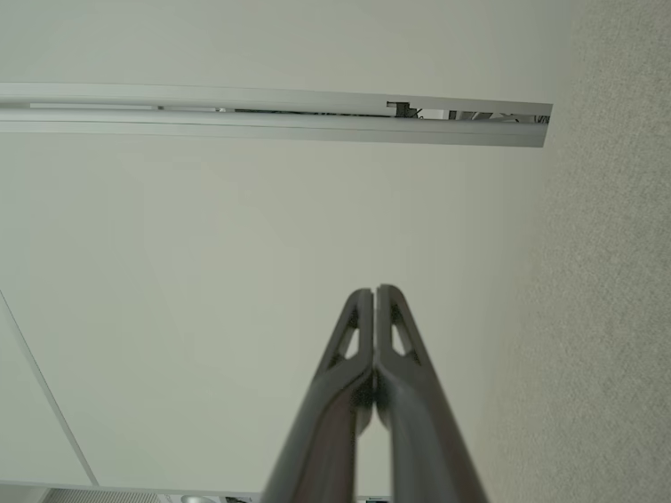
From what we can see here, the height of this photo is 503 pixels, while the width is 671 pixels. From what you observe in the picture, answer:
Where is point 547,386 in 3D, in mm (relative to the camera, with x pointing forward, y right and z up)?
(319, 160, -102)

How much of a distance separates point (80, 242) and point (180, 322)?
0.762 ft

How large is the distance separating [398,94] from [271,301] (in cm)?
44.6

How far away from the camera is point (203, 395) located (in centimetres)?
99.5

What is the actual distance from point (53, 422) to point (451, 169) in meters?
1.087

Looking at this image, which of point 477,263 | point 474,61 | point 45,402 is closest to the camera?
point 474,61

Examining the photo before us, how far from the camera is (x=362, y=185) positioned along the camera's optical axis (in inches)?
28.66

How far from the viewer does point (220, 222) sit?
78.7cm

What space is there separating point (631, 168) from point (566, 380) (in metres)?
0.147

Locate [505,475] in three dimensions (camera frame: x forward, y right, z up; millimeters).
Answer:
(427, 171, -228)

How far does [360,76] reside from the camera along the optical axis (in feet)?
2.142

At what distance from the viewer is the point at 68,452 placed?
3.714 ft

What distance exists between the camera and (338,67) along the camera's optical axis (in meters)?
0.650

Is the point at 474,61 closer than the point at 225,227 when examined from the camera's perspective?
Yes

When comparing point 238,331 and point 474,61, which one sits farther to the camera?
point 238,331

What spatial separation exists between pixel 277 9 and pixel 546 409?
0.599 m

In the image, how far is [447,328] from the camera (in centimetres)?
84.3

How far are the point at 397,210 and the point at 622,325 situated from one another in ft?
1.745

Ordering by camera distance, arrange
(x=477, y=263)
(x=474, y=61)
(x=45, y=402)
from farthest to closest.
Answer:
(x=45, y=402)
(x=477, y=263)
(x=474, y=61)

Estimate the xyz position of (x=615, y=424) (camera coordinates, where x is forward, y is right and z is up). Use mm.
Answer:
(223, 151, -94)

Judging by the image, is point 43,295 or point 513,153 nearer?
point 513,153

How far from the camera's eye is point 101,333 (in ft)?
3.067

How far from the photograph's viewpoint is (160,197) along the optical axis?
0.776m
